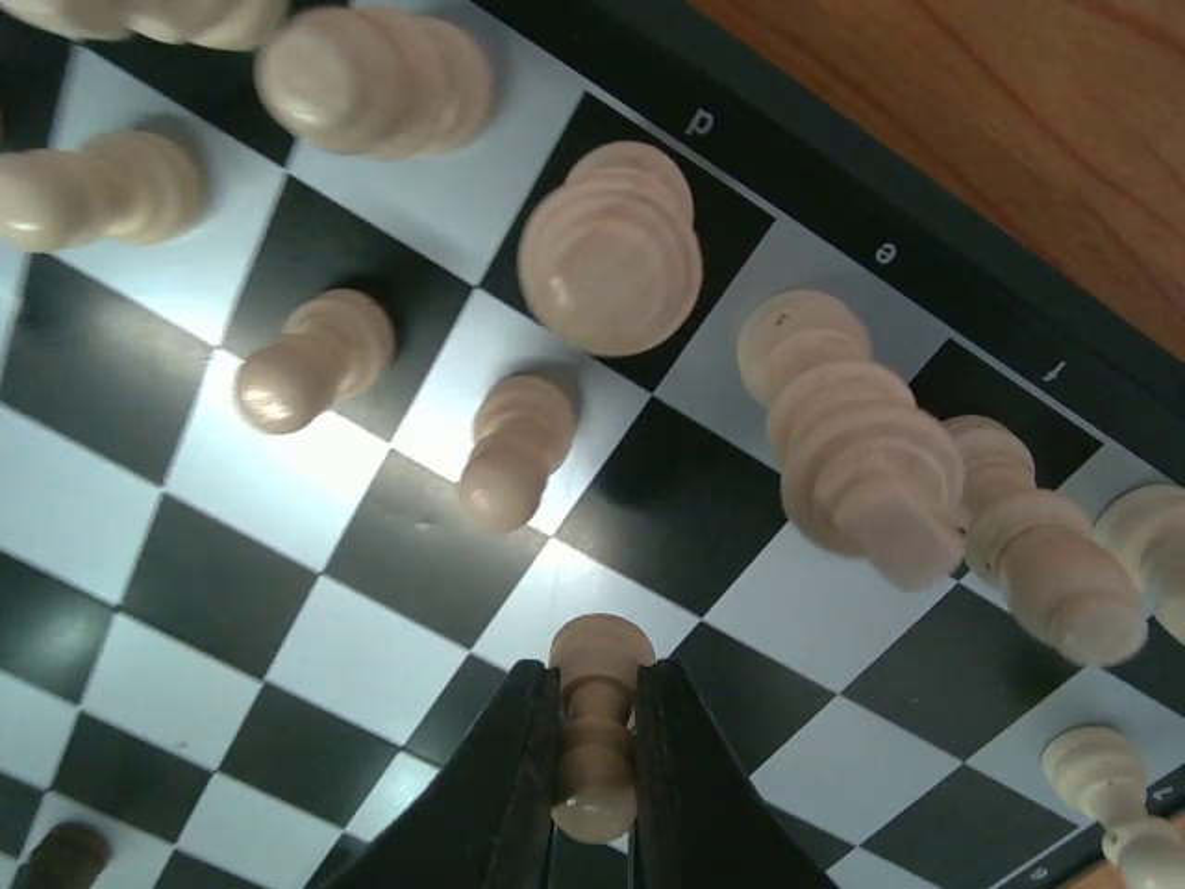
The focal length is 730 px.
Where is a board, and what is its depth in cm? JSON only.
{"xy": [223, 500], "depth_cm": 13.0}
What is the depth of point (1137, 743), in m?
0.138
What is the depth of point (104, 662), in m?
0.149
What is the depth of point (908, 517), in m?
0.060
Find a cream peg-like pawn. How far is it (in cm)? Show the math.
Location: (598, 741)
Endpoints: (579, 840), (607, 615)
Apparent span = sqrt((607 - 579)**2 + (840 - 615)**2) = 227 px
Physical span ~ 2.9 cm
Distance from the camera = focal length * physical span / apparent span = 730 * 2.9 / 227 = 9.3 cm
